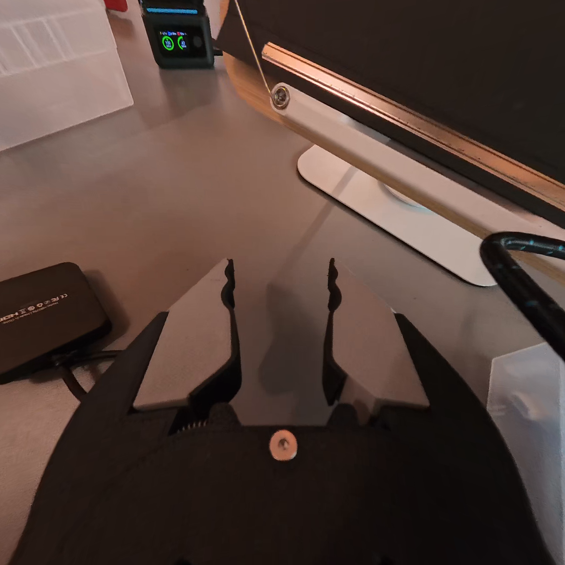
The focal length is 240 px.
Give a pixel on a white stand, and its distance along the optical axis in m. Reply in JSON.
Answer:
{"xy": [397, 220], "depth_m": 0.230}

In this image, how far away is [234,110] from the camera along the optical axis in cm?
29.0

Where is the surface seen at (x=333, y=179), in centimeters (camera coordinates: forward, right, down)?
(24.7, 5.3, -10.8)

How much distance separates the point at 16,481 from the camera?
0.407 ft

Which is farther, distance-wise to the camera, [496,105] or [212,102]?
[212,102]

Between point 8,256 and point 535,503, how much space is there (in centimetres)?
35.6

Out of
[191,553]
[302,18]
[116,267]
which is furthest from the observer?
[116,267]

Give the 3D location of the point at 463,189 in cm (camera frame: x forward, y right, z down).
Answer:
(11.9, 9.1, -4.7)

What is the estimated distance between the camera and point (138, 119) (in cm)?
26.5

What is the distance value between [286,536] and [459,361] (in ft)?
0.629

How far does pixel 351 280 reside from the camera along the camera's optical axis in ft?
0.370

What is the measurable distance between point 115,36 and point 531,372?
60.0cm

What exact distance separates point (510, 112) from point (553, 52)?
0.069ft

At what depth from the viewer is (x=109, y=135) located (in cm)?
24.8

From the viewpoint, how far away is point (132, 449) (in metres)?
0.052

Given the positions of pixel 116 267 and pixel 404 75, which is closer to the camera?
pixel 404 75

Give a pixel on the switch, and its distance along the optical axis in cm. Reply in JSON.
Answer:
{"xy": [46, 318], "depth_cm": 14.5}

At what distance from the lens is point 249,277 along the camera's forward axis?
0.628 feet

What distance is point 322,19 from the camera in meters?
0.127
